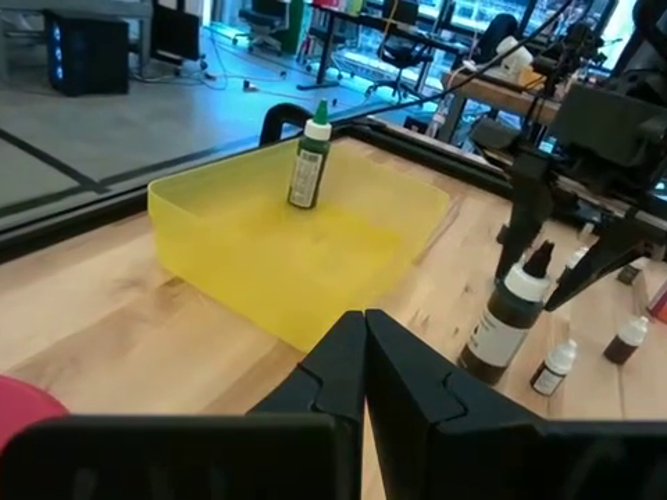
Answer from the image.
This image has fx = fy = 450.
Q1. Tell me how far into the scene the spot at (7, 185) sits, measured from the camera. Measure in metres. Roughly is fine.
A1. 1.97 m

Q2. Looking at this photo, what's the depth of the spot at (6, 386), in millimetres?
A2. 219 mm

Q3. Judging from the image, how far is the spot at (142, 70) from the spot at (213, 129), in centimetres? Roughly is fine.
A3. 115 cm

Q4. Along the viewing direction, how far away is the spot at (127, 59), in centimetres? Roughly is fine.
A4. 330 cm

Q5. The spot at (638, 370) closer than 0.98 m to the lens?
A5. yes

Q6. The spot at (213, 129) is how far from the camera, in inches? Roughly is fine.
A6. 124 in

